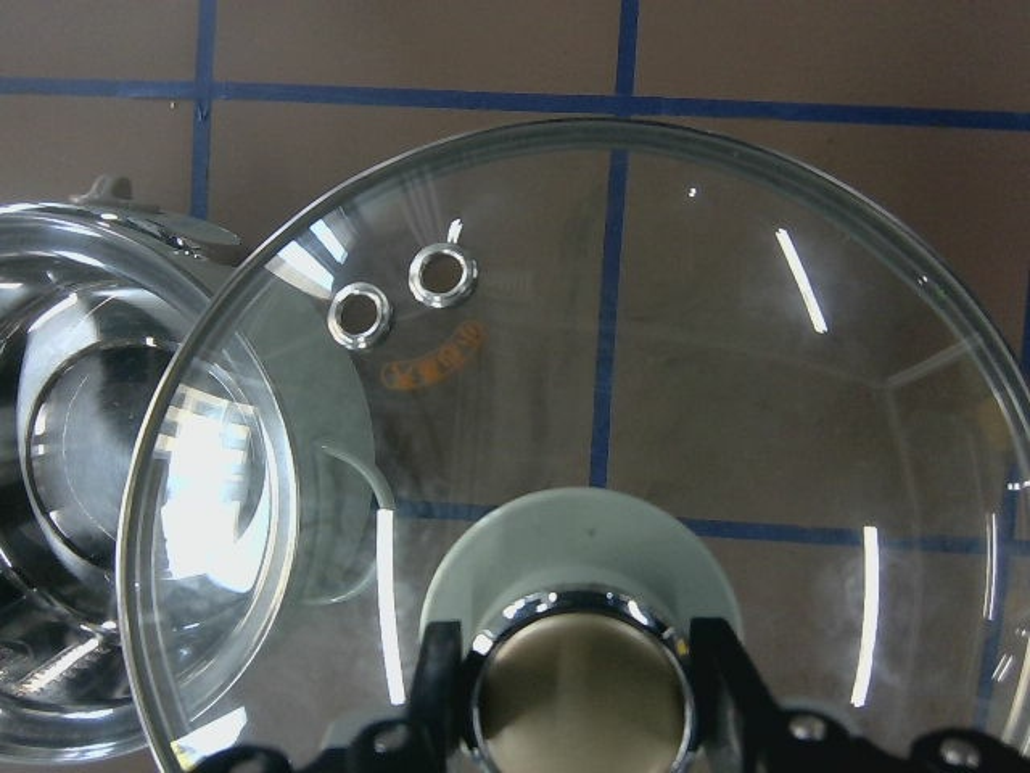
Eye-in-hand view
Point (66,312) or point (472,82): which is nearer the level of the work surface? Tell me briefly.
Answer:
It's point (472,82).
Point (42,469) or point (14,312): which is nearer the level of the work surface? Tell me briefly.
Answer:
It's point (42,469).
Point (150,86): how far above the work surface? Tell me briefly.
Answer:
Its height is 0.0 cm.
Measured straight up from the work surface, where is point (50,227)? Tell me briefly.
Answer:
It's 12.5 cm up.
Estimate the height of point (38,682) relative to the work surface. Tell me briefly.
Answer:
Its height is 10.0 cm.
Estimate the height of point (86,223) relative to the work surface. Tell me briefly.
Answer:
It's 12.7 cm up.
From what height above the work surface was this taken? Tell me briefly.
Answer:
The camera is at 43.0 cm.
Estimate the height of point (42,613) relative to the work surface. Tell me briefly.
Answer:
Its height is 6.2 cm.
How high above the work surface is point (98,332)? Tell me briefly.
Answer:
Its height is 4.7 cm.
